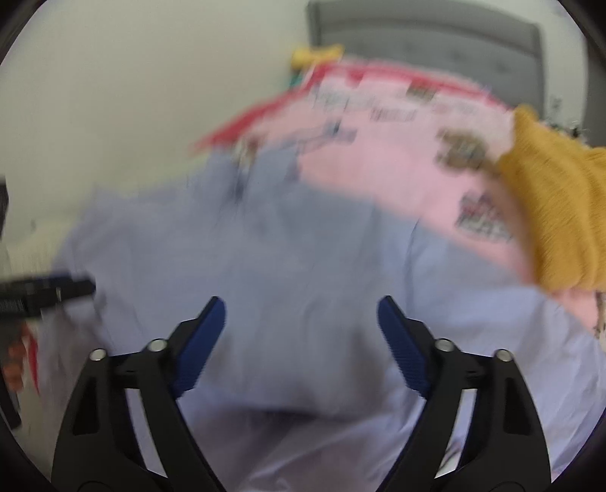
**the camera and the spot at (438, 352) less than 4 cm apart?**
no

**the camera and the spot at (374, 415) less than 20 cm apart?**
yes

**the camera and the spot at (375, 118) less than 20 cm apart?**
no

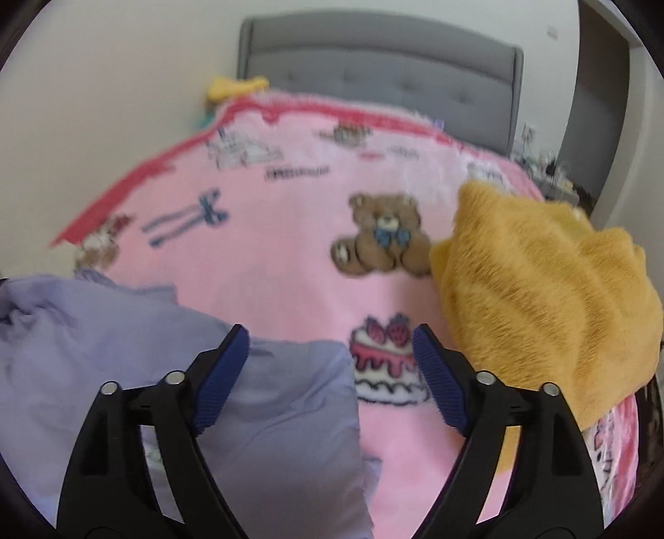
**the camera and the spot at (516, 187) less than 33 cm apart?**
no

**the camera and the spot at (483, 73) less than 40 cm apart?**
no

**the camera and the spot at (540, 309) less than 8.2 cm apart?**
no

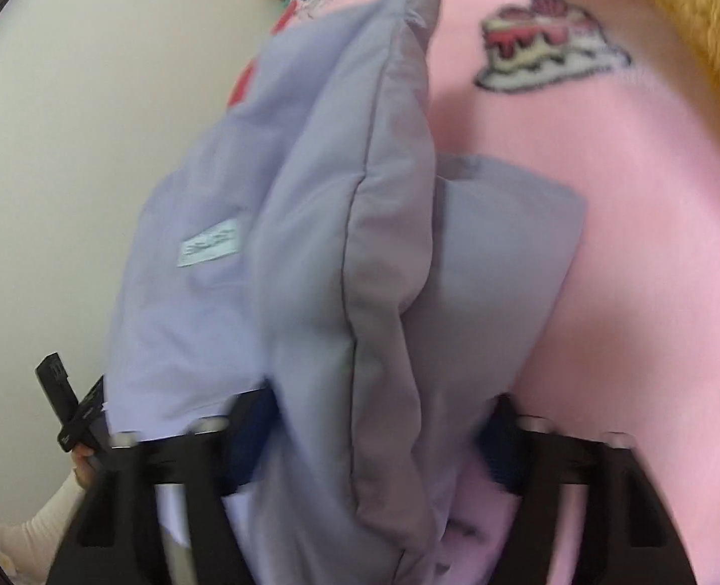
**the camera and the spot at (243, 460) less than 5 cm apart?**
no

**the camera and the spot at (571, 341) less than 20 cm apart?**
yes

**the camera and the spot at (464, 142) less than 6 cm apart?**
no

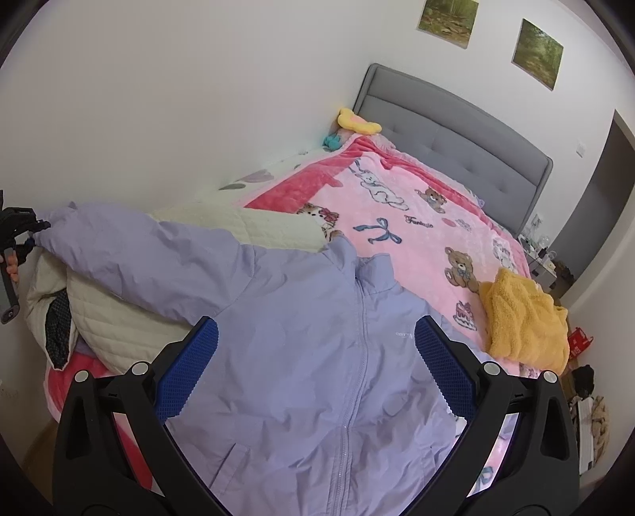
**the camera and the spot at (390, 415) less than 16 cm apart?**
no

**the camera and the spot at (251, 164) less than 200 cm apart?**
yes

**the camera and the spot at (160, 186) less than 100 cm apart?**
yes

